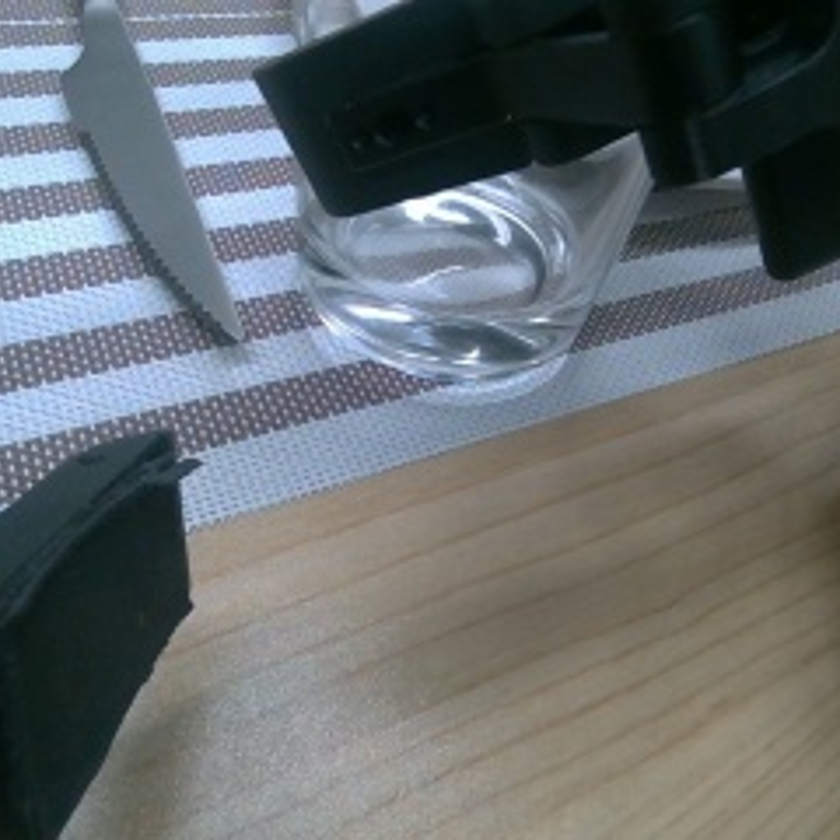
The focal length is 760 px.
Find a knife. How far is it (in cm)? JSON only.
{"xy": [106, 85], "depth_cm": 18.5}
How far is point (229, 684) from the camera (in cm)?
11.3
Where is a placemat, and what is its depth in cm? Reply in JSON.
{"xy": [33, 355], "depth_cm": 14.0}
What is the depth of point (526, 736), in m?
0.118
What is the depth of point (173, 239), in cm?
15.9
